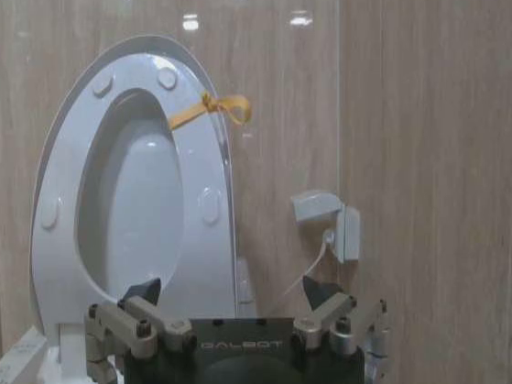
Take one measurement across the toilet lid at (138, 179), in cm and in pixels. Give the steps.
Actual size: about 34.2 cm
Opposite edges: (36, 186), (230, 173)
Size in pixels = sqrt((230 - 36)^2 + (186 - 173)^2) = 194 px
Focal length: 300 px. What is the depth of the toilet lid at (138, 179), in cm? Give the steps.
Distance = focal length * actual size / size in pixels = 300 * 34.2 / 194 = 52.9 cm
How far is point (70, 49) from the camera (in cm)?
86.0
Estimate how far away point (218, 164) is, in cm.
48.1
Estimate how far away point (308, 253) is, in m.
0.805
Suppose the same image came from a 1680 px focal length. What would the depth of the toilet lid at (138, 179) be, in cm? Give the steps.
Distance = focal length * actual size / size in pixels = 1680 * 34.2 / 194 = 296.2 cm
